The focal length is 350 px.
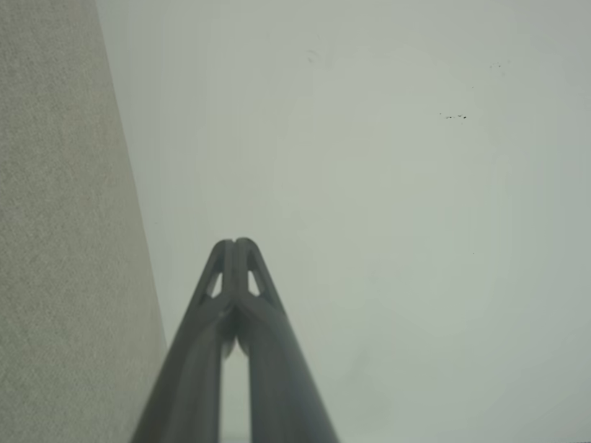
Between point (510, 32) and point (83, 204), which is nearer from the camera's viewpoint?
point (83, 204)

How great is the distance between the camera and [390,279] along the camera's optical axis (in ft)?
2.772

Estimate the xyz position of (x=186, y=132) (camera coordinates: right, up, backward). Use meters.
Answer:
(-0.188, 0.153, -0.589)

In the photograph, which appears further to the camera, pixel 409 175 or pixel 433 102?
pixel 409 175

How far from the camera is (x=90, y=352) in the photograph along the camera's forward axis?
272 millimetres

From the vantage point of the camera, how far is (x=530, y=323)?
0.983 meters

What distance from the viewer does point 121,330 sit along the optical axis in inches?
13.38

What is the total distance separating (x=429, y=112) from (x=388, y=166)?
0.372 feet

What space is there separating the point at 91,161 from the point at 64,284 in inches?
4.28

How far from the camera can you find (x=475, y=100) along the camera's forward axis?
2.078 ft

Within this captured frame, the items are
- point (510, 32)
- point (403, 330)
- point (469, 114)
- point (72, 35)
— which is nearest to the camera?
point (72, 35)

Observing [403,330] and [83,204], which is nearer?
[83,204]

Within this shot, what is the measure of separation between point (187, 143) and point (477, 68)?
493 mm

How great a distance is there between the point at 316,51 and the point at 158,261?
0.513 m

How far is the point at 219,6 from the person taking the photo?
1.630 feet

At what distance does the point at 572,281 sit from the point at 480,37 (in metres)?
0.663

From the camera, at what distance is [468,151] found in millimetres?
686

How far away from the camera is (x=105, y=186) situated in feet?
1.029

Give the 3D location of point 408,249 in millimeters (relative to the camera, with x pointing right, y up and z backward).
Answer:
(240, -61, -800)

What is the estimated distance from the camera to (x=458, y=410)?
1.182 metres

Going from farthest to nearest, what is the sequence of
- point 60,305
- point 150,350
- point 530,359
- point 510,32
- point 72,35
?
point 530,359
point 510,32
point 150,350
point 72,35
point 60,305

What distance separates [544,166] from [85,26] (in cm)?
78.9

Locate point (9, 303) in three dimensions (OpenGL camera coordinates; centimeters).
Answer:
(-16.1, -4.6, -17.7)
